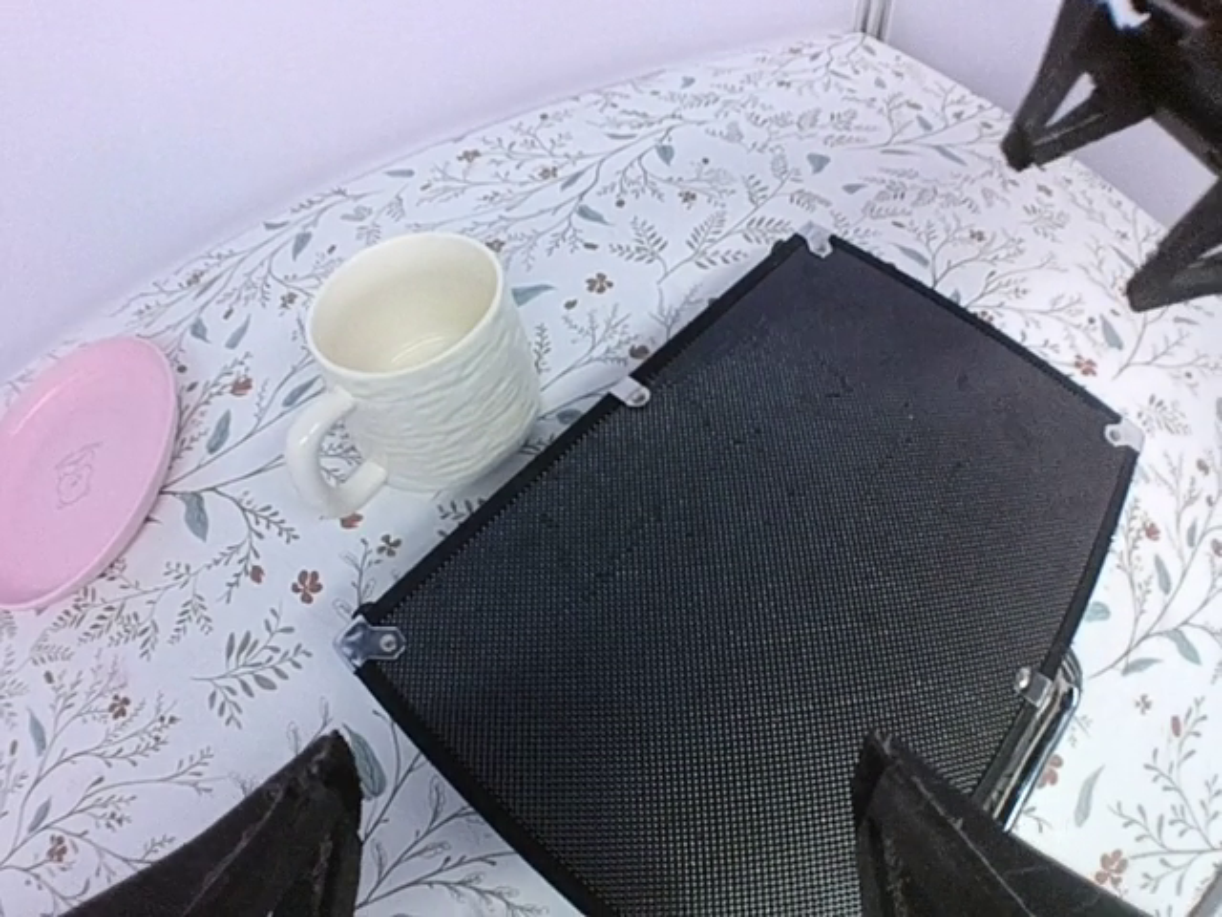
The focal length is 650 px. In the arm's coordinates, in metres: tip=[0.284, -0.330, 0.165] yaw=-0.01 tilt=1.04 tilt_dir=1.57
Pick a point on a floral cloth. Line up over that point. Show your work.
Floral cloth: at (163, 688)
Where the gripper would land: (615, 805)
Offset right in the image ≈ -0.223 m
Offset up in the image ≈ 0.035 m
Image right, in the arm's axes = (cos(yaw), sin(yaw)) = (cos(-0.01), sin(-0.01)) = (1.000, -0.010)
Image up, in the arm's axes = (-sin(yaw), cos(yaw)) = (0.010, 1.000)
Move = offset right × image right + offset up × image up = -0.223 × (1.000, -0.010) + 0.035 × (0.010, 1.000) = (-0.223, 0.037) m
New position = tip + move = (0.284, -0.330) + (-0.223, 0.037) = (0.061, -0.293) m
Length of the move = √((-0.223)² + 0.037²) = 0.226 m
Lined up to begin with (within 0.02 m)? 0.226 ≥ 0.02, so no
